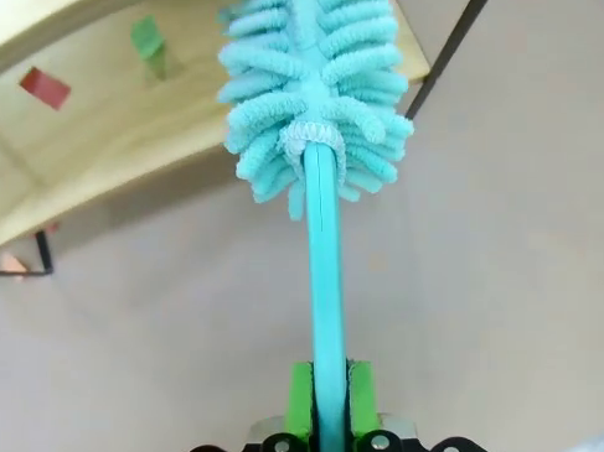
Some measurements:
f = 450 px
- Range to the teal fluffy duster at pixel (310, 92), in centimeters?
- Roughly 12.8 cm from the viewpoint.
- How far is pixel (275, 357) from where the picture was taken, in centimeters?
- Depth: 43.3 cm.
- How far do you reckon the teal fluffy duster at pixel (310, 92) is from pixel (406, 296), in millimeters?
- 344 mm or so.
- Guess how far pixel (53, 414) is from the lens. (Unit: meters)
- The depth is 0.429 m.
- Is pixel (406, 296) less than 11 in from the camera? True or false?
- false
